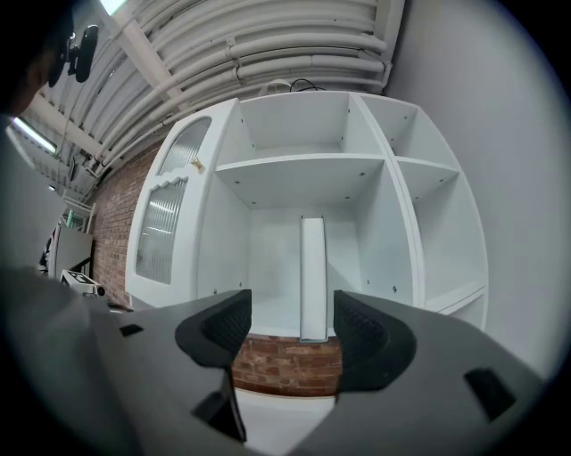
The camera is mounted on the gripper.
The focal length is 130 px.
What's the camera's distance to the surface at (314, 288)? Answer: ~16 centimeters.
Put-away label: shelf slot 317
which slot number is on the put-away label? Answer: The label says shelf slot 317.
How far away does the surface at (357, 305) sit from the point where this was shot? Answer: ~7 centimeters.
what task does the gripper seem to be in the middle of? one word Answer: Shelving
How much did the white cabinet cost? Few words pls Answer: Can't tell from the photo.
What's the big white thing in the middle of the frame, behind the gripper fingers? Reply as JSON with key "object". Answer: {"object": "shelving cabinet"}
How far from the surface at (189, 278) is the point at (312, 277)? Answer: ~21 centimeters.
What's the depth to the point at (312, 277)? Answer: ~16 centimeters.
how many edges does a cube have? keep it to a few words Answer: 12 edges
